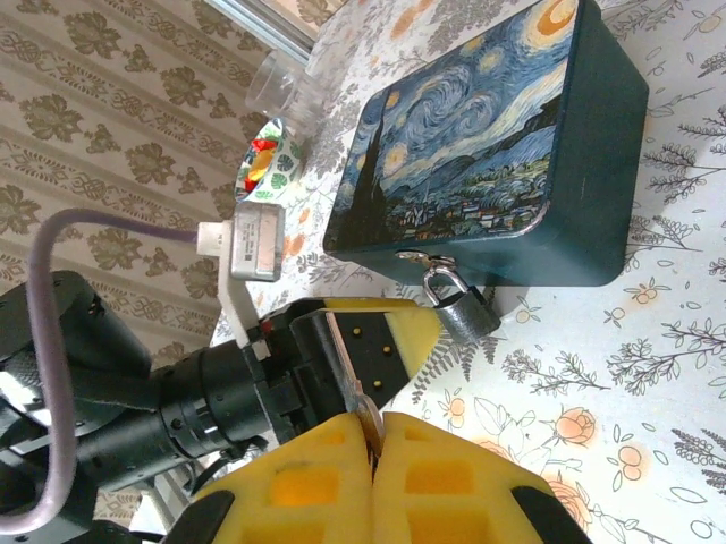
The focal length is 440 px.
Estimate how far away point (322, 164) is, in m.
0.548
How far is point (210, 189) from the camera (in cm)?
73.3
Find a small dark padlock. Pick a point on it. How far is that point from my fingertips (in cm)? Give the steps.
Where the fingertips would meet: pixel (371, 440), depth ≈ 9.3 cm
Small dark padlock: pixel (465, 314), depth ≈ 24.5 cm
Ahead = object depth − fingertip depth = 24.5 − 9.3 = 15.2 cm
Right of the fingertips ≈ 5.4 cm
Down from the fingertips ≈ -1.2 cm
Straight-line distance = √(ahead² + right² + down²) = √(15.2² + 5.4² + (-1.2)²) = 16.2 cm
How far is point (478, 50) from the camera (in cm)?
24.4
